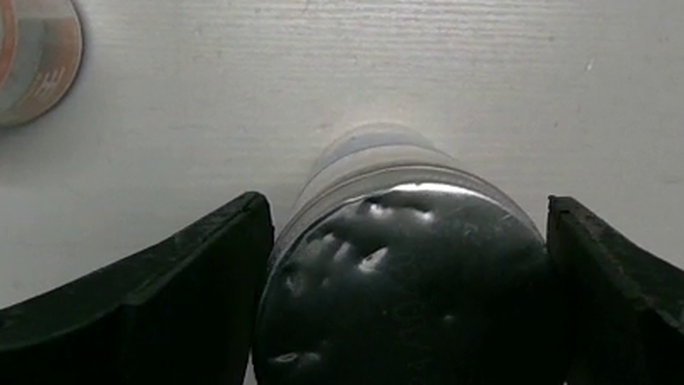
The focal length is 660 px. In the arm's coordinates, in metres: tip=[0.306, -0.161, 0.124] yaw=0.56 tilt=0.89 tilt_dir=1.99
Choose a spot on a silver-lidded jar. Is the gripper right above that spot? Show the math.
Silver-lidded jar: at (405, 363)
Spot straight below the gripper: (405, 209)
Offset right in the picture ≈ -0.004 m
Offset up in the picture ≈ -0.022 m
Picture right, in the arm's axes = (cos(yaw), sin(yaw)) = (cos(0.56), sin(0.56)) = (0.847, 0.531)
Picture up, in the arm's axes = (-sin(yaw), cos(yaw)) = (-0.531, 0.847)
Move = offset right × picture right + offset up × picture up = -0.004 × (0.847, 0.531) + (-0.022) × (-0.531, 0.847) = (0.008, -0.021) m
Target = tip + move = (0.306, -0.161) + (0.008, -0.021) = (0.314, -0.182) m
Length of the move = √(0.008² + (-0.021)²) = 0.022 m
Lined up (within 0.02 m)? 0.022 ≥ 0.02, so no
